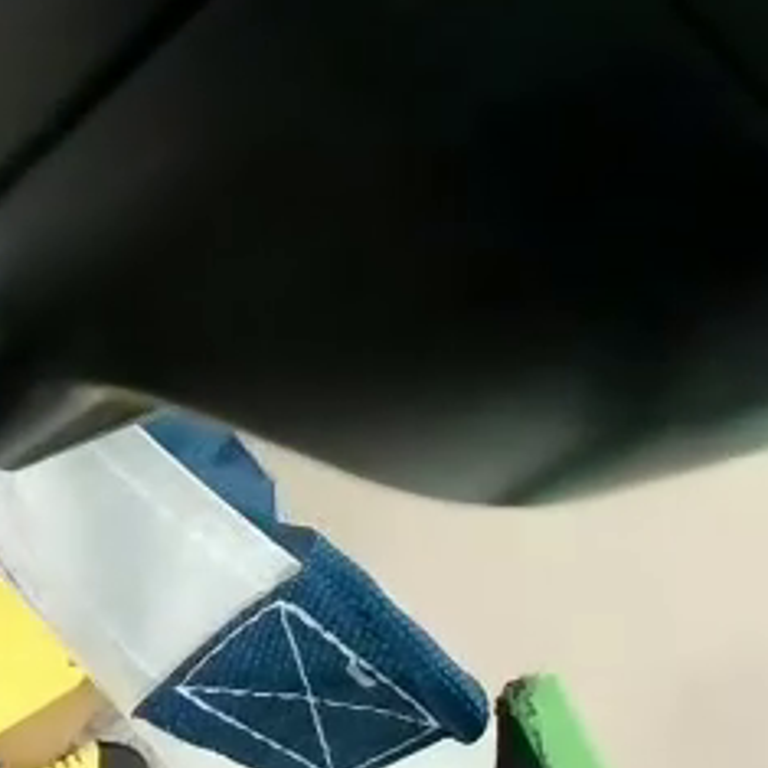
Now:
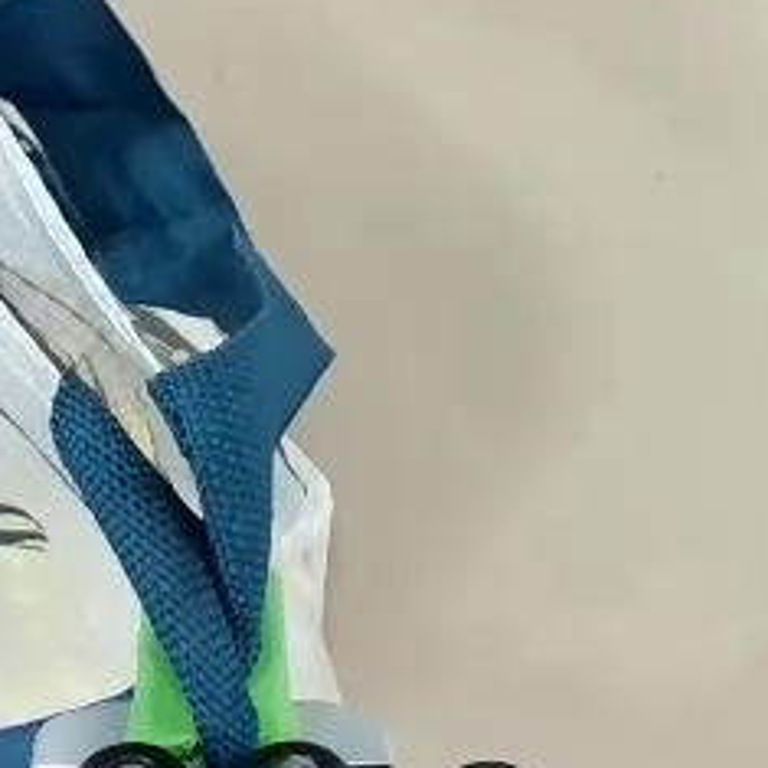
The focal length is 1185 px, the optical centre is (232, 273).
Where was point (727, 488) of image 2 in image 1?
[661, 562]
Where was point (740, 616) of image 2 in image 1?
[667, 687]
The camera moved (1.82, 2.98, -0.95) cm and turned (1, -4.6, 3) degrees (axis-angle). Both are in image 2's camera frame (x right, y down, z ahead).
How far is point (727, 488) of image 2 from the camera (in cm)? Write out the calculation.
In image 1: (661, 562)
Lens distortion: too large to triangulate
Estimated depth ≈ 45.5 cm
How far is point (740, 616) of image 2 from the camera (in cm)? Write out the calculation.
In image 1: (667, 687)
Lens distortion: too large to triangulate
Estimated depth ≈ 44.4 cm
